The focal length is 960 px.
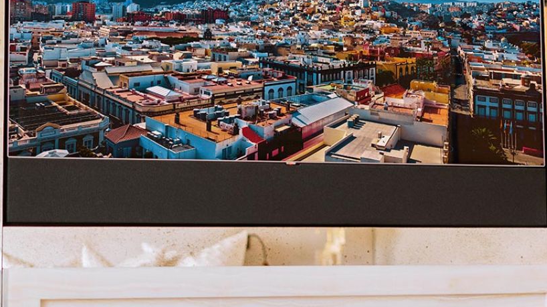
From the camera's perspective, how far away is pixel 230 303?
272 cm

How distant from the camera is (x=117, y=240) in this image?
9.55 feet

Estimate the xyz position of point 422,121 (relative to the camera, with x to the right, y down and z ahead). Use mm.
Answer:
(487, -106, 3117)

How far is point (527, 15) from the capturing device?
319 cm

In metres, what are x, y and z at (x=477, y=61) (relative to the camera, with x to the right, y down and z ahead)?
(0.68, -0.31, 3.18)

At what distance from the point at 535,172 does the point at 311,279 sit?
0.90 meters

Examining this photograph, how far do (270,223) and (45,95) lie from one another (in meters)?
0.77

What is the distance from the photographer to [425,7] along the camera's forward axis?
125 inches

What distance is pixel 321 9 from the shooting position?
3087mm

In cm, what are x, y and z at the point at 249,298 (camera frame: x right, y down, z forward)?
(-7, 41, 272)

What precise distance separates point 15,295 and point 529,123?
169cm

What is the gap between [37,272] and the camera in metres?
2.63

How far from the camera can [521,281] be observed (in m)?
2.86

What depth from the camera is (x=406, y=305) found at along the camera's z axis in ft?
9.24

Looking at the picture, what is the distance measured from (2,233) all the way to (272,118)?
0.87m

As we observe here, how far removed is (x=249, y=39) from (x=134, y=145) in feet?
1.59

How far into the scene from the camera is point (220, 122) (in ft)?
9.85

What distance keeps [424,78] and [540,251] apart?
686 millimetres
